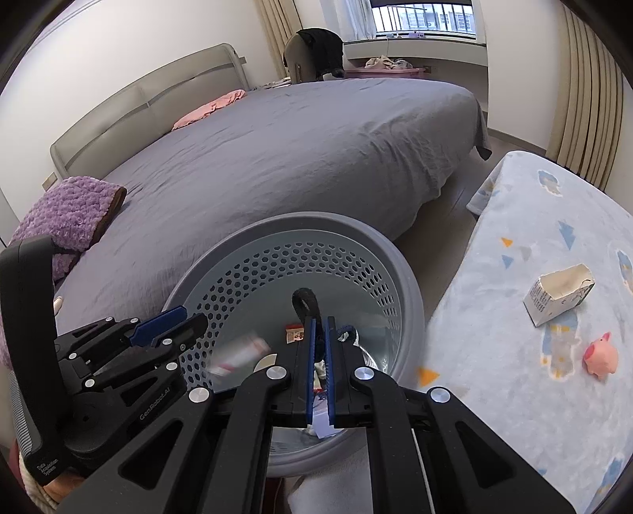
Prompt: From the camera, how far is the spot at pixel x=276, y=67?
A) 203.3 centimetres
B) 99.3 centimetres
C) 416.2 centimetres
Response: A)

Prompt: Out of the spot at pixel x=209, y=201 and the spot at pixel x=207, y=118, which is closer in?
A) the spot at pixel x=209, y=201
B) the spot at pixel x=207, y=118
Response: A)

Prompt: what depth is the spot at pixel x=298, y=228 at
A) 43.6 centimetres
B) 18.4 centimetres
C) 28.3 centimetres
Response: C)

Prompt: Of the two, the spot at pixel x=244, y=282 and the spot at pixel x=349, y=134, which one is farther back?
A) the spot at pixel x=244, y=282
B) the spot at pixel x=349, y=134
Response: B)

